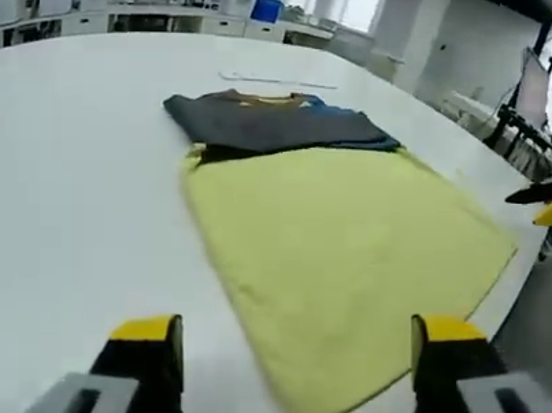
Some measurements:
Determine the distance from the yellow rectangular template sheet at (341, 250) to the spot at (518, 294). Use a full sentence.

The vector from the yellow rectangular template sheet at (341, 250) to the spot at (518, 294) has a length of 8.9 inches.

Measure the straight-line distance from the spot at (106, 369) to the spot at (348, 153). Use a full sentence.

A string stretched from the spot at (106, 369) to the spot at (348, 153) would measure 14.1 inches.

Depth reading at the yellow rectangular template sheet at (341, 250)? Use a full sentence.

Judging by eye, the yellow rectangular template sheet at (341, 250) is 9.0 inches from the camera.

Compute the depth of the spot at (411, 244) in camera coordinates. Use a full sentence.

The distance between the camera and the spot at (411, 244) comes out to 10.1 inches.

